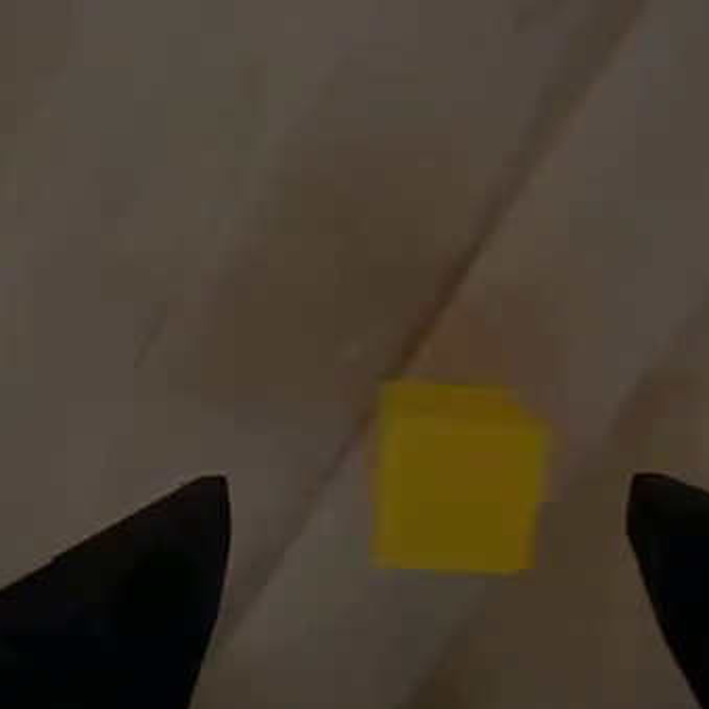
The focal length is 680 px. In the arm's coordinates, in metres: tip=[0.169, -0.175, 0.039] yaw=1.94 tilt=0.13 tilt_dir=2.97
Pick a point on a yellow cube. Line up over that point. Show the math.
Yellow cube: pixel (461, 475)
Going straight down, the gripper lands at: (425, 475)
Offset right in the picture ≈ 0.006 m
Offset up in the picture ≈ 0.000 m
Picture right, in the arm's axes = (cos(yaw), sin(yaw)) = (cos(1.94), sin(1.94)) = (-0.361, 0.933)
Picture up, in the arm's axes = (-sin(yaw), cos(yaw)) = (-0.933, -0.361)
Move = offset right · picture right + offset up · picture up = 0.006 · (-0.361, 0.933) + 0.000 · (-0.933, -0.361) = (-0.002, 0.006) m
Goal = tip + move = (0.169, -0.175) + (-0.002, 0.006) = (0.167, -0.169) m
Distance to move = √((-0.002)² + 0.006²) = 0.006 m
Already lined up (within 0.02 m)? 0.006 < 0.02, so yes
